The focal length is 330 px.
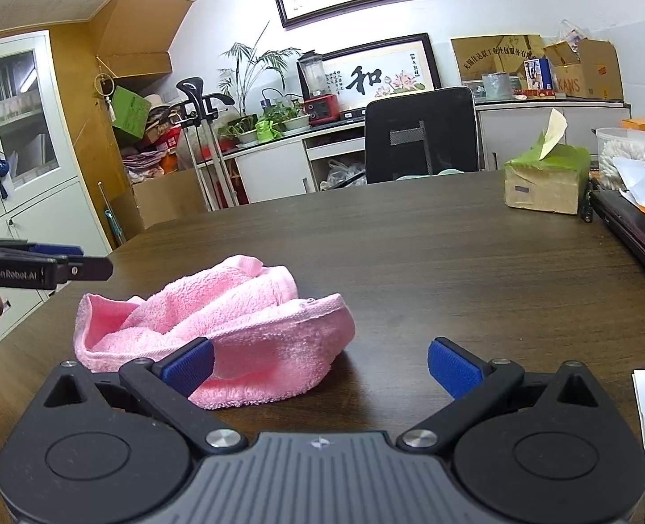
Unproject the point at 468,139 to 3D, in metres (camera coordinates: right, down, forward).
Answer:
(0.450, -0.380, 0.910)

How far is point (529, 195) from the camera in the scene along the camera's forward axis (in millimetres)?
331

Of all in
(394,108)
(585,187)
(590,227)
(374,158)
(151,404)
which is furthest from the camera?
(374,158)

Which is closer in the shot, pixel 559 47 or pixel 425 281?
pixel 425 281

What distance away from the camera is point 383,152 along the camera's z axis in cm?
116.4

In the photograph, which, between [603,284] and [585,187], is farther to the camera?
[585,187]

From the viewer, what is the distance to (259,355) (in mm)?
163

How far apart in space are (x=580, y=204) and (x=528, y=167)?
76 mm

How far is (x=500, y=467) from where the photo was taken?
0.04 metres

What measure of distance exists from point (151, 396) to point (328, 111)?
1909mm

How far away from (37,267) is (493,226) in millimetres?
400

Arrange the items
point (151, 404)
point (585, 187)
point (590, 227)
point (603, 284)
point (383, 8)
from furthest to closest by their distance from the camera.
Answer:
point (383, 8) > point (585, 187) > point (590, 227) > point (603, 284) > point (151, 404)

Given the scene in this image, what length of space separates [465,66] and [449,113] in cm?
105.6

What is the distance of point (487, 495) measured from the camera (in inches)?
1.56

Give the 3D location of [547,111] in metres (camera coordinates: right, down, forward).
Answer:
(1.004, -0.673, 1.126)

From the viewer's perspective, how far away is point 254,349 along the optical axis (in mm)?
161

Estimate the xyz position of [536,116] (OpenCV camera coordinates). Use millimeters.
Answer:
(953, -653, 1161)

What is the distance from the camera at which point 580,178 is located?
0.933 feet

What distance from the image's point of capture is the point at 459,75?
1653mm

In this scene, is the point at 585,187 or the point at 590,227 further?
the point at 585,187

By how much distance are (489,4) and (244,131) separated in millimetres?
1707

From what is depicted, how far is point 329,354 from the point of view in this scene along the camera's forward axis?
0.17 meters

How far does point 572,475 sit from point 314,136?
1643mm
